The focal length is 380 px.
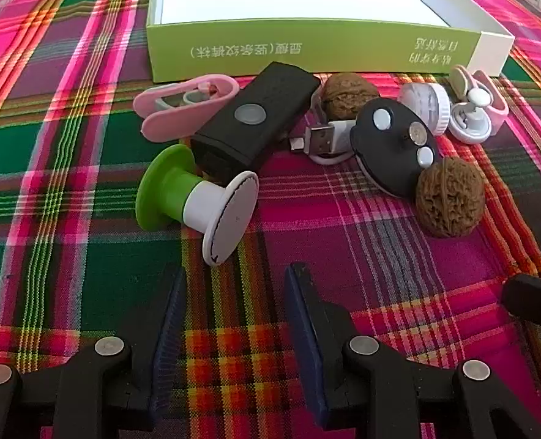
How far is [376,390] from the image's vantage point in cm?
6.9

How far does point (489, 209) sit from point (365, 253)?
72mm

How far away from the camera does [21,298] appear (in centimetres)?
11.8

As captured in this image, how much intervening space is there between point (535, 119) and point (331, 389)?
0.778 feet

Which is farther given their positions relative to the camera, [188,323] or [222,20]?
[222,20]

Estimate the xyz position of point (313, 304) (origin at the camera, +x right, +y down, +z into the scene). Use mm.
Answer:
(11, 22, 98)

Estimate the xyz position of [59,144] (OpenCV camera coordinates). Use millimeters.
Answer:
(-104, -35, 162)

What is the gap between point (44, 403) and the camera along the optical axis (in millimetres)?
63

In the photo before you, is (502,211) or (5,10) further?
(5,10)

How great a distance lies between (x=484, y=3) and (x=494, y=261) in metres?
0.355

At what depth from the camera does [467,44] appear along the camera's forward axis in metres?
0.199

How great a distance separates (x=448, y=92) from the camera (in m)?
0.208

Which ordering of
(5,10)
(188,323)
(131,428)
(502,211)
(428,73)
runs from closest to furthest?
(131,428) < (188,323) < (502,211) < (428,73) < (5,10)

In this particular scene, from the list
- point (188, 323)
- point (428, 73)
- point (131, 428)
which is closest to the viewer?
point (131, 428)

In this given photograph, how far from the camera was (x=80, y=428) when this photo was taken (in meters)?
0.054

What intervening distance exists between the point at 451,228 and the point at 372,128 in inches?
2.04

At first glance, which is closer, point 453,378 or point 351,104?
point 453,378

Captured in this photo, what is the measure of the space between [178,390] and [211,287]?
3.8 centimetres

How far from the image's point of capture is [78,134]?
0.547 ft

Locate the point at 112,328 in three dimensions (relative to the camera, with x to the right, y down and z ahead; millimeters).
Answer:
(-53, 38, 117)

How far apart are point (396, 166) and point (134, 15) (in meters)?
0.223

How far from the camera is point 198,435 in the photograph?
10.0 cm

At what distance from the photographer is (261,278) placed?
0.435ft
